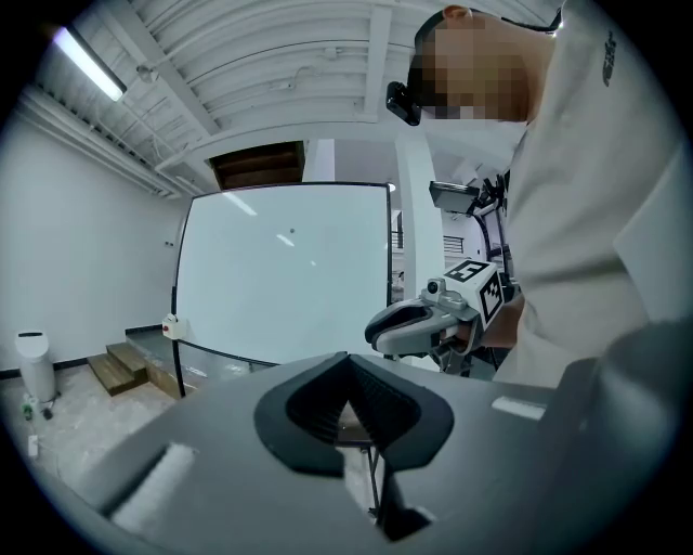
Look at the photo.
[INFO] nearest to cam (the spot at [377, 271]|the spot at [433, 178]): spot at [377, 271]
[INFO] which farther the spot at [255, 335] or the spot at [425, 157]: spot at [425, 157]
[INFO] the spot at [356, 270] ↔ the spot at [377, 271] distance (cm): 9
